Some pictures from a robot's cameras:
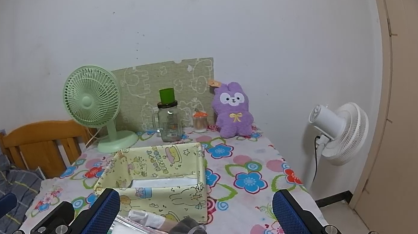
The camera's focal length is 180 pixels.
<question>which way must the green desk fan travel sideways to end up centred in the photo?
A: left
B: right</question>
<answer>B: right</answer>
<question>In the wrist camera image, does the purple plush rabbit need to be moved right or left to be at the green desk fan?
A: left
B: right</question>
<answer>A: left</answer>
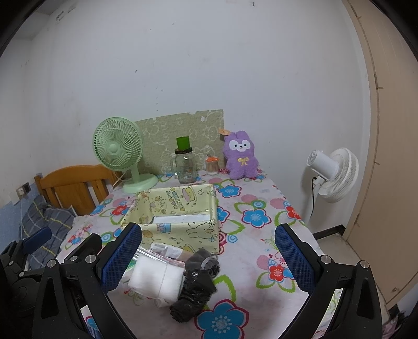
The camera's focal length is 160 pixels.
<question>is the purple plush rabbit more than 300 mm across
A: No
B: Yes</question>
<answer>A: No</answer>
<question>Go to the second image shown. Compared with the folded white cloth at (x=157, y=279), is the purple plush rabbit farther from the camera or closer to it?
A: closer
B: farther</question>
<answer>B: farther</answer>
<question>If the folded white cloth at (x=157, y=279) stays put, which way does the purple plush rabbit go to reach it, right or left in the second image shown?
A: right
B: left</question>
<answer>B: left</answer>
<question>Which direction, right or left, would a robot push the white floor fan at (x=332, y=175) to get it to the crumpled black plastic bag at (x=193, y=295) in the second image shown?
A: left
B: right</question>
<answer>A: left</answer>
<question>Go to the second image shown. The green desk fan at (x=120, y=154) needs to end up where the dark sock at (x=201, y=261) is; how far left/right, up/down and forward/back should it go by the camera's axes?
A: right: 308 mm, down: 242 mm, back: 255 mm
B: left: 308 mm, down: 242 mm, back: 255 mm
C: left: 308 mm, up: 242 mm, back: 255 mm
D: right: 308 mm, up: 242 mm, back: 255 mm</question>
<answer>A: right: 308 mm, down: 242 mm, back: 255 mm</answer>
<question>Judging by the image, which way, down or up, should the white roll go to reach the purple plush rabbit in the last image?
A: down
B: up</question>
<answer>B: up</answer>
